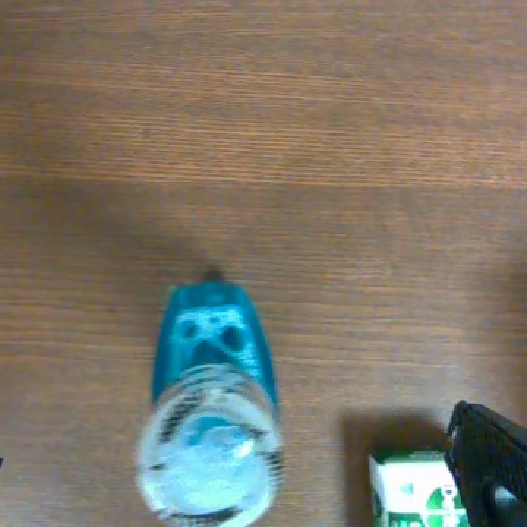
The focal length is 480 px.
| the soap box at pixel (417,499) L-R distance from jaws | 3.9 inches right |
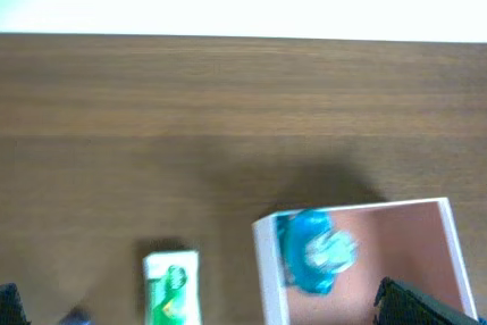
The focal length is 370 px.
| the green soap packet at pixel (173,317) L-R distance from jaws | 1.4 inches left |
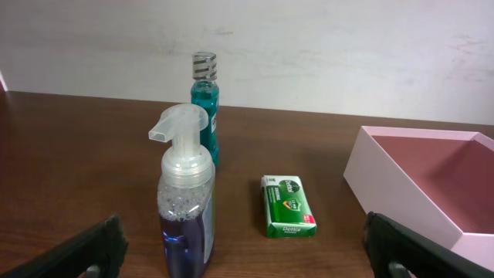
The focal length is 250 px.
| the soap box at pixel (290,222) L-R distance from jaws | 2.0 inches right |
